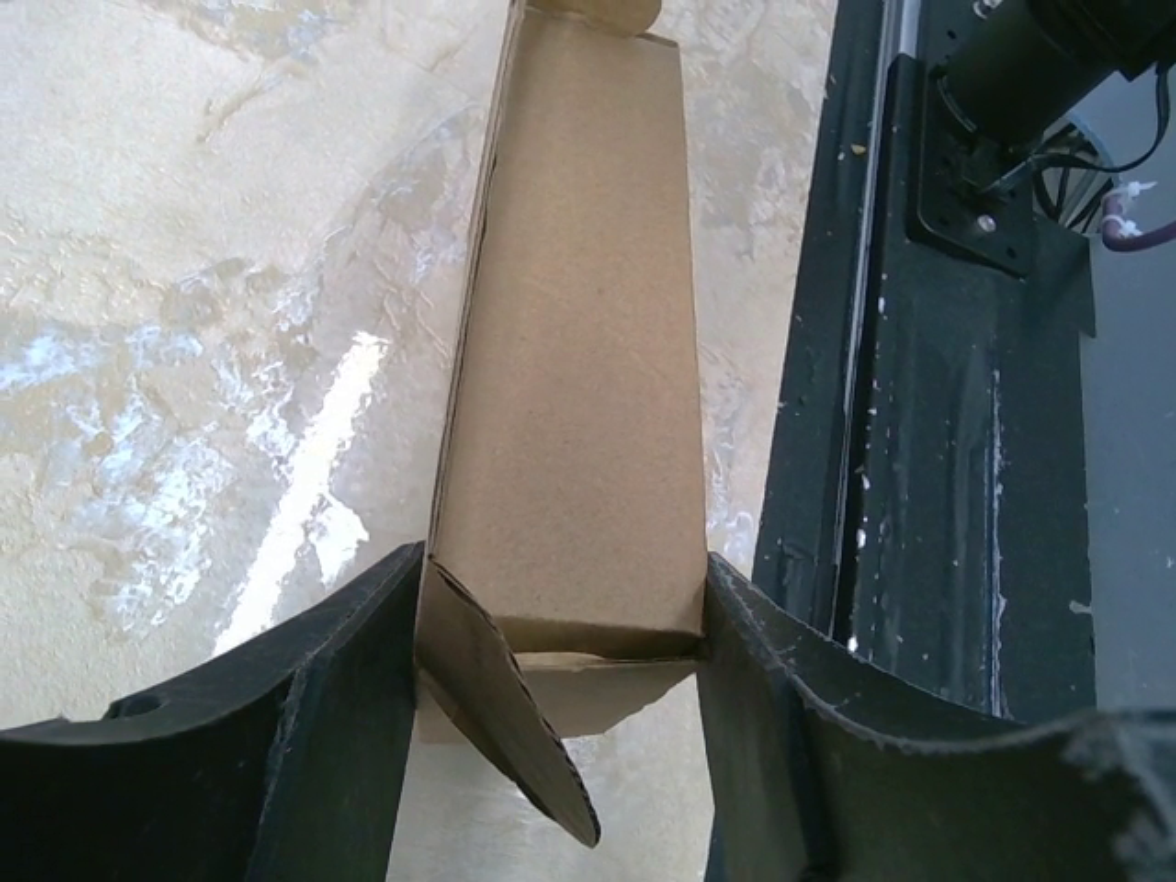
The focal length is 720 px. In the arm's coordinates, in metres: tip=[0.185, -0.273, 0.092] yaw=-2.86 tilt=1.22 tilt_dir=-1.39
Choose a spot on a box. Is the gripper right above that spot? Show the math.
Box: pixel (565, 570)
Where the gripper would land: (560, 565)
Offset right in the picture ≈ -0.005 m
Offset up in the picture ≈ -0.007 m
Picture right, in the arm's axes = (cos(yaw), sin(yaw)) = (cos(-2.86), sin(-2.86)) = (-0.961, -0.278)
Picture up, in the arm's axes = (-sin(yaw), cos(yaw)) = (0.278, -0.961)
Move = offset right * picture right + offset up * picture up = -0.005 * (-0.961, -0.278) + (-0.007) * (0.278, -0.961) = (0.003, 0.008) m
Target = tip + move = (0.185, -0.273) + (0.003, 0.008) = (0.188, -0.265) m
Length of the move = sqrt(0.003^2 + 0.008^2) = 0.009 m
Lined up (within 0.02 m)? 0.009 < 0.02, so yes
